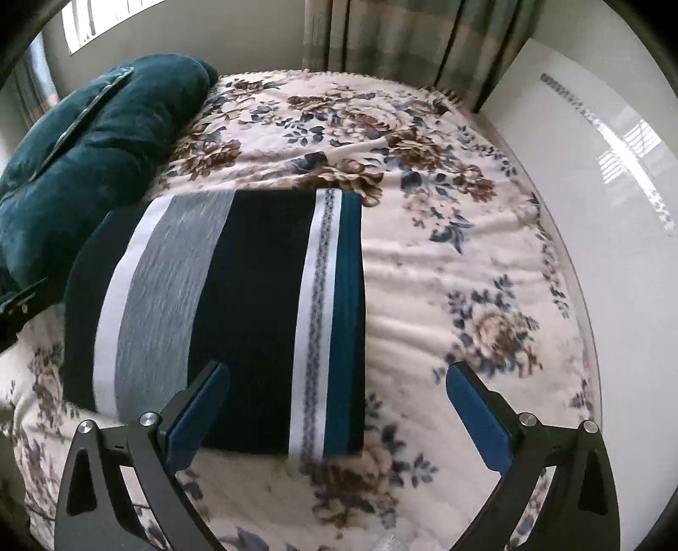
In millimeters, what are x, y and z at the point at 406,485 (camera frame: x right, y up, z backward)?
(83, -260, -258)

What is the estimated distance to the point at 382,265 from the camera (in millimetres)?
368

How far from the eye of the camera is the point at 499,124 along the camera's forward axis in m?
0.63

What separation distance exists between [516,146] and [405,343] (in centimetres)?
71.7

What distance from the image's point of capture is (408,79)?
67.5 cm

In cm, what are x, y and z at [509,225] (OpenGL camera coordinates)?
(31.7, 11.6, -40.9)

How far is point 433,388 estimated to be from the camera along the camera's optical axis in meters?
0.31

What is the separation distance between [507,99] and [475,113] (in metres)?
0.17

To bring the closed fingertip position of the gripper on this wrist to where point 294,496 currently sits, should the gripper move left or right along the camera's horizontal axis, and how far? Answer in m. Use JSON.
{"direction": "left", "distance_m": 0.063}

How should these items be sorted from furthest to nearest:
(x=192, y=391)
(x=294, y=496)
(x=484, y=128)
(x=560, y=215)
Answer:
(x=484, y=128) → (x=560, y=215) → (x=294, y=496) → (x=192, y=391)

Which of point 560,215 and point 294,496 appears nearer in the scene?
point 294,496

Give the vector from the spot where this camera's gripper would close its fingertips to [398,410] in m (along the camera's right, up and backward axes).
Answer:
(0.070, -0.120, -0.167)

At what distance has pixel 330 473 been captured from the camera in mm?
264

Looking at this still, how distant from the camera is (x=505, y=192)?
0.43 metres

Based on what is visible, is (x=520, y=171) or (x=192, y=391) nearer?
(x=192, y=391)

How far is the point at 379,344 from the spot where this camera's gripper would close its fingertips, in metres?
0.21

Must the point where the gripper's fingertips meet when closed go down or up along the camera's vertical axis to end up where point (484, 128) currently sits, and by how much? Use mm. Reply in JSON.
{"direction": "up", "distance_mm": 543}

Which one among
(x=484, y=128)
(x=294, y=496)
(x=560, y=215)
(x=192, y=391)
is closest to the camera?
(x=192, y=391)

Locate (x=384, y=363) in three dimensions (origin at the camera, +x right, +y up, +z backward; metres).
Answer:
(0.054, -0.098, -0.317)

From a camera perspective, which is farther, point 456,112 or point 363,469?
point 456,112

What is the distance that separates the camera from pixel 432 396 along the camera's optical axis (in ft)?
1.00

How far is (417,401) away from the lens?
301 mm

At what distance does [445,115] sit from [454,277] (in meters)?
0.47

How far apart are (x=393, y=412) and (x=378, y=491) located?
0.11m

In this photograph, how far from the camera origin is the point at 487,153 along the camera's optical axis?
18.87 inches

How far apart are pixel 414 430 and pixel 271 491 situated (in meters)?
0.20

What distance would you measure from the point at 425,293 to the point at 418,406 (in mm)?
156
